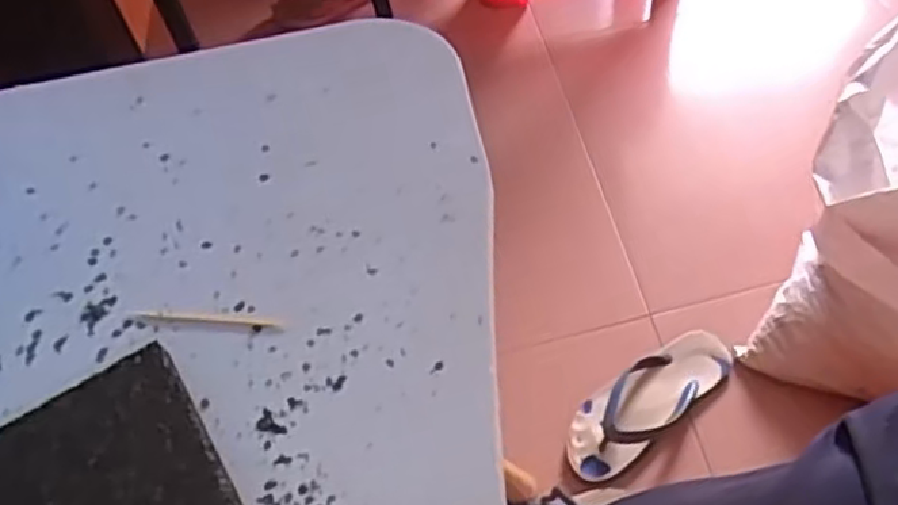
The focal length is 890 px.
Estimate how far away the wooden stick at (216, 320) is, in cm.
32.6
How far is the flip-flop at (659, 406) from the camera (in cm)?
107.4
